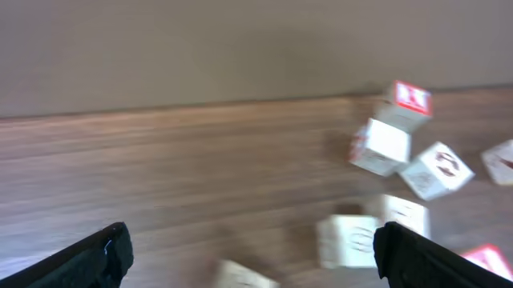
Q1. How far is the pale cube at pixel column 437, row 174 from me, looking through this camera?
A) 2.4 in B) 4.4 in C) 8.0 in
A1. C) 8.0 in

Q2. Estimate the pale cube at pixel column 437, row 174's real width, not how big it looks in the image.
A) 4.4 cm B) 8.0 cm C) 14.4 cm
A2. A) 4.4 cm

